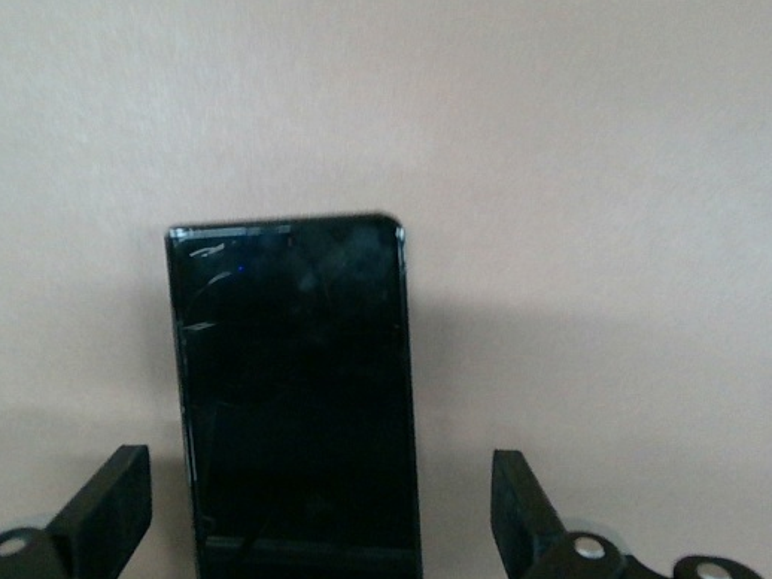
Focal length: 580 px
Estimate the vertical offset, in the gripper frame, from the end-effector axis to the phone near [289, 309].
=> 4.1 cm up
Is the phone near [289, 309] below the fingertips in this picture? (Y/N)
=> N
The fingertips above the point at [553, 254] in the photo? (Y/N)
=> N
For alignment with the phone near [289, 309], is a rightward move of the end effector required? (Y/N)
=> N
